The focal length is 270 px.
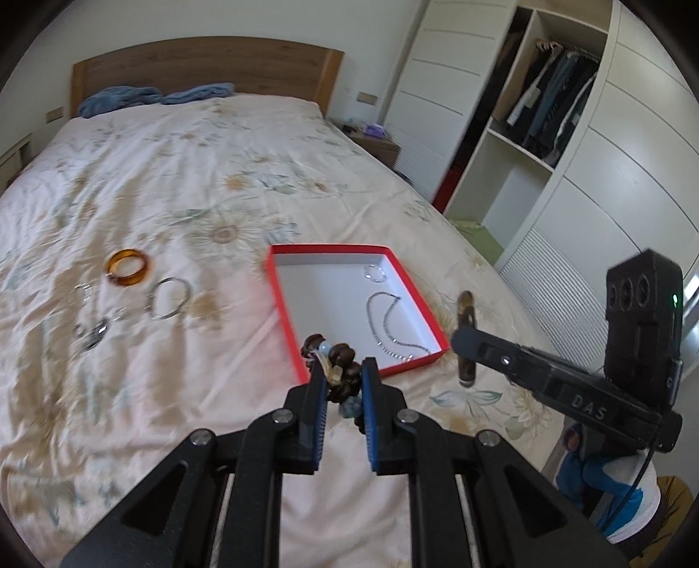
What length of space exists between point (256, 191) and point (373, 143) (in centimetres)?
142.1

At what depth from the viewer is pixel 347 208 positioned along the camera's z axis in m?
0.56

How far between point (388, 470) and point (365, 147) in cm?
190.3

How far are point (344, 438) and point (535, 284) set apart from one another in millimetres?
1237

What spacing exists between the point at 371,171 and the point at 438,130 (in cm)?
101.3

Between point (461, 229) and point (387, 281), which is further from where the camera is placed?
point (461, 229)

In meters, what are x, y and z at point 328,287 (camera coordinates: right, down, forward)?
(-0.026, -0.010, 0.398)

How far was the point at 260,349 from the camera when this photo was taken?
30.3 cm

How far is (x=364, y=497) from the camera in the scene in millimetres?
203

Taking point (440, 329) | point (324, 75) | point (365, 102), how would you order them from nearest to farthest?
point (440, 329) < point (324, 75) < point (365, 102)

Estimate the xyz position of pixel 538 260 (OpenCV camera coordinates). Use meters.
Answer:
(0.916, -0.161, 1.037)

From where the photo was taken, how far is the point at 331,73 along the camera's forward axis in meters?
1.38

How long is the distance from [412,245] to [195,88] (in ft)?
4.64

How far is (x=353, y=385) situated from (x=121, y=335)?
315 mm

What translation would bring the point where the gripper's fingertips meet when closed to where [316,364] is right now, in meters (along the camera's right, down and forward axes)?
(-0.012, -0.005, -0.018)

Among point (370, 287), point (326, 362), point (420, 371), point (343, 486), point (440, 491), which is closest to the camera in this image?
point (440, 491)

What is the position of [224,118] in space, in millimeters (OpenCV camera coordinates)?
(-535, -777, 908)

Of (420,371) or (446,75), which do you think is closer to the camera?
(420,371)

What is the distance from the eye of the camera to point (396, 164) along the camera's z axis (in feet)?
5.99

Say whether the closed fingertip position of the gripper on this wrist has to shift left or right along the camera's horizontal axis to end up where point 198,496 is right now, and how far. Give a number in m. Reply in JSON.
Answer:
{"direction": "left", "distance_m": 0.036}

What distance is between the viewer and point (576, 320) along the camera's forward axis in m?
0.88

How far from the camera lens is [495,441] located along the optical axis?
61mm

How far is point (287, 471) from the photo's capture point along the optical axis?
0.07 metres

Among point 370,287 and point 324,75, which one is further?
point 324,75

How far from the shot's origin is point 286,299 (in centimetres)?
35.8

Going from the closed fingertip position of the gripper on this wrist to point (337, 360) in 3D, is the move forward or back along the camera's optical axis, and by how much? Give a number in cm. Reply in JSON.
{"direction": "back", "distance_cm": 1.8}

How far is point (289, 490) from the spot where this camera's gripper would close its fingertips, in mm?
170
